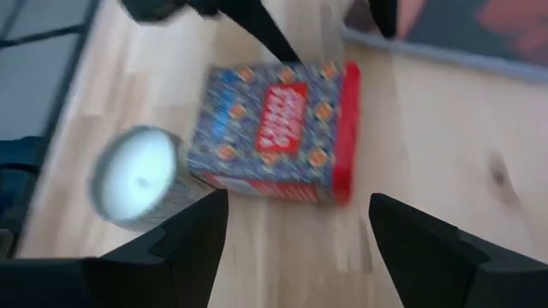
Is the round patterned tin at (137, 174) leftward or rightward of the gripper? left
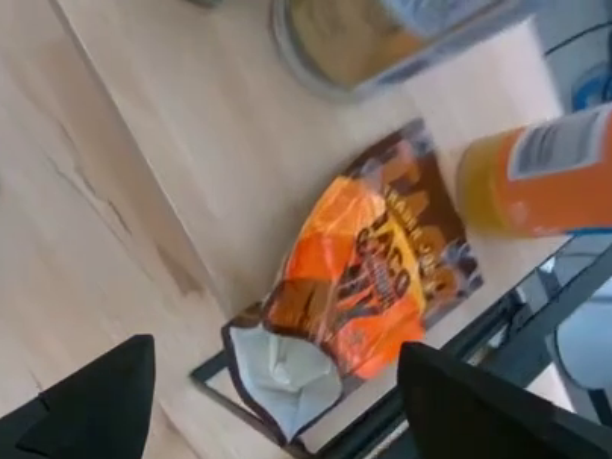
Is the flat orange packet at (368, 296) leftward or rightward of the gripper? right
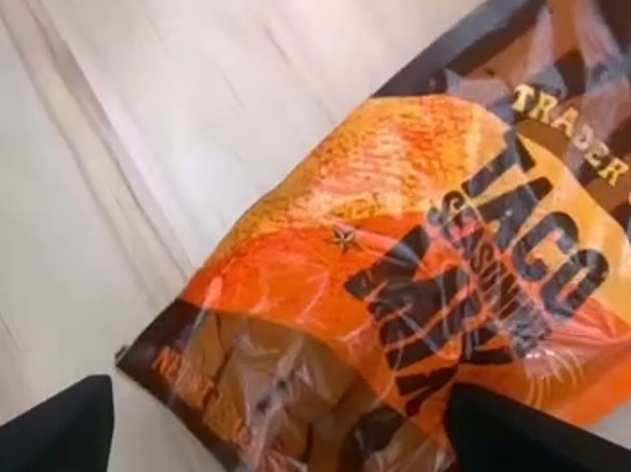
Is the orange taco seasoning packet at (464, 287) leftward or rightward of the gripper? right
